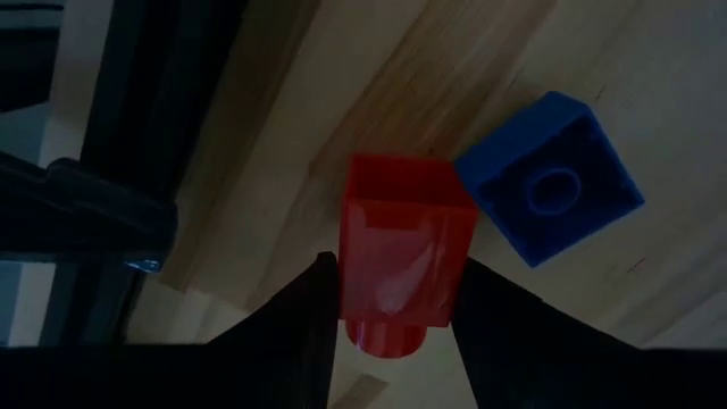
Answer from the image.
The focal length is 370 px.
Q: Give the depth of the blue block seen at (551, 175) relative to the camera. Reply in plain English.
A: The depth is 8.7cm.
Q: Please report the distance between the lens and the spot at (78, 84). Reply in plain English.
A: It's roughly 9.5cm from the lens.
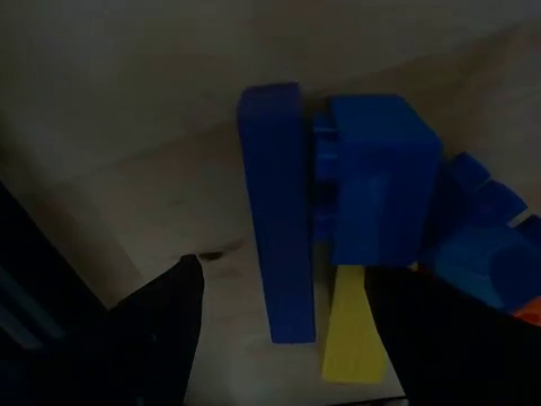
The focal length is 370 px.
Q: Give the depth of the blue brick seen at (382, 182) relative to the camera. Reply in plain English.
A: The depth is 7.9cm.
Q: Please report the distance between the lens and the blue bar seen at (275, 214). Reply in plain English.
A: It's roughly 9.5cm from the lens.
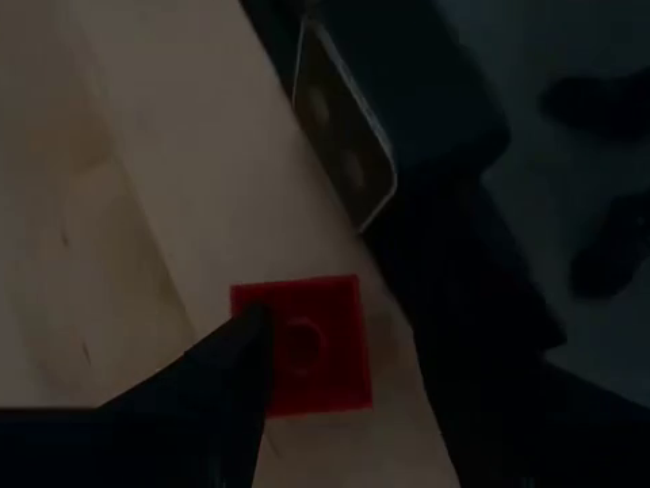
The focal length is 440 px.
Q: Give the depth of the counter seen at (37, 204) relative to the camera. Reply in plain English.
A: The depth is 13.2cm.
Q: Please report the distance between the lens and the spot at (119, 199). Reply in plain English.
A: It's roughly 13.3cm from the lens.
